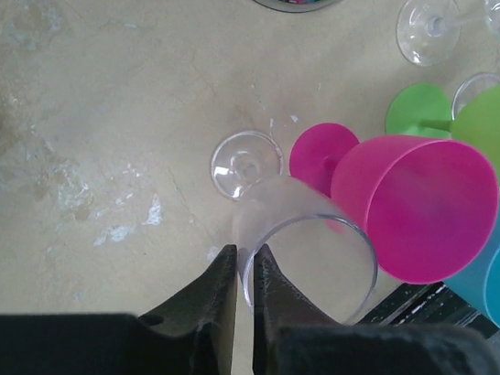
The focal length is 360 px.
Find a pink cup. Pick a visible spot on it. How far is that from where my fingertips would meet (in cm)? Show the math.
Where the fingertips would meet: pixel (246, 253), depth: about 14.8 cm
Pink cup: pixel (423, 195), depth: about 25.1 cm
Ahead = object depth - fingertip depth = 25.1 - 14.8 = 10.3 cm
Right of the fingertips: about 11.9 cm
Down from the fingertips: about -2.4 cm
Total distance = sqrt(ahead^2 + right^2 + down^2) = sqrt(10.3^2 + 11.9^2 + (-2.4)^2) = 15.9 cm
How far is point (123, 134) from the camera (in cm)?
30.5
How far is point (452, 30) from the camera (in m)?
0.342
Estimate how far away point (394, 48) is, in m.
0.335
